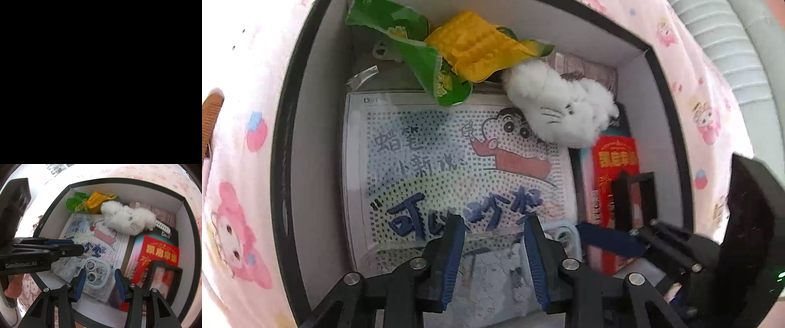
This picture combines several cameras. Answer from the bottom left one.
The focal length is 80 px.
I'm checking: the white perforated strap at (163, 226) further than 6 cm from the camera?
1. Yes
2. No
1
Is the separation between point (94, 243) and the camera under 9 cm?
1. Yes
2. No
2
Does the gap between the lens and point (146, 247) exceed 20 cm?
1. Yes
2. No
2
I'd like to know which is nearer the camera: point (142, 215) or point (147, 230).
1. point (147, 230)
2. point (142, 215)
2
